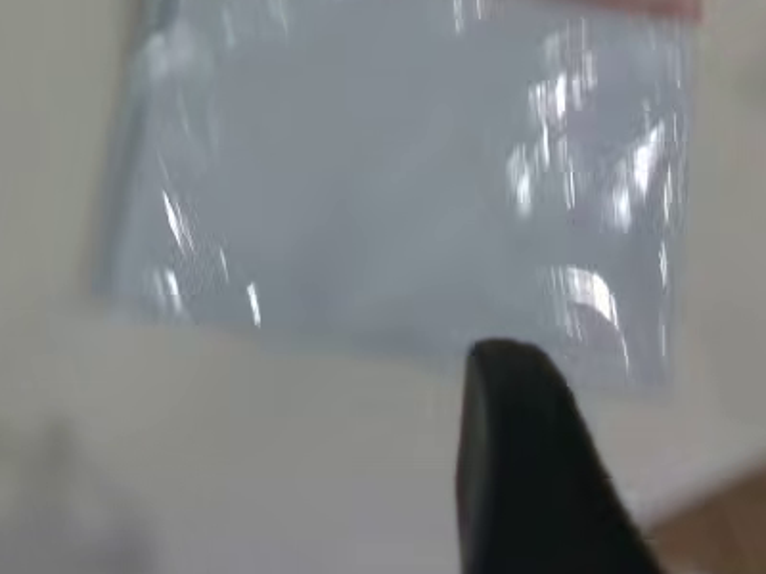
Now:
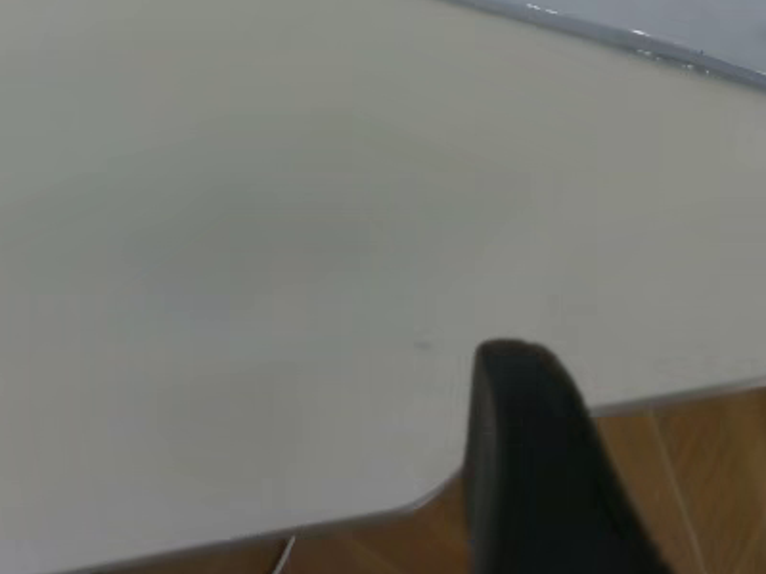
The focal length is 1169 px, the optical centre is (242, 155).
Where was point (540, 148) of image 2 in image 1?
[265, 459]
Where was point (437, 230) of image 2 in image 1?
[191, 563]
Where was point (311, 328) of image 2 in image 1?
out of view
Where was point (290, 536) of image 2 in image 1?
out of view
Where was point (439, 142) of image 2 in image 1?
[180, 474]
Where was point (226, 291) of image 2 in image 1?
out of view
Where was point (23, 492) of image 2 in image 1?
out of view
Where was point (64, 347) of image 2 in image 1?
out of view
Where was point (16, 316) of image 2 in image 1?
out of view
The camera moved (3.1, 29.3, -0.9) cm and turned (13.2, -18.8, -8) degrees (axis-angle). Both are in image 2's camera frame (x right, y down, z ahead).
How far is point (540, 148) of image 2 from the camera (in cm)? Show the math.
Match in image 1: (265, 459)
Lens distortion: small
Without the rotation = (265, 459) rotated by (-13.2, 18.8, 8) degrees = (616, 831)
Parallax in y = 831 - 148 = 683 px
Pixels from centre = 831 - 155 = 676 px
Depth = (focal length * move down - pixels from centre * move ahead) / parallax = (1169 * 29.3 - 676 * (-0.9)) / 683 = (34251.7 - (-608.4)) / 683 = 34860.1 / 683 = 51.0 cm
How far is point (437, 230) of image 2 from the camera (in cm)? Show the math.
Match in image 1: (191, 563)
Lens distortion: small
Without the rotation = (191, 563) rotated by (-13.2, 18.8, 8) degrees = (514, 936)
Parallax in y = 936 - 230 = 706 px
Pixels from centre = 936 - 155 = 781 px
Depth = (focal length * move down - pixels from centre * move ahead) / parallax = (1169 * 29.3 - 781 * (-0.9)) / 706 = (34251.7 - (-702.9)) / 706 = 34954.6 / 706 = 49.5 cm
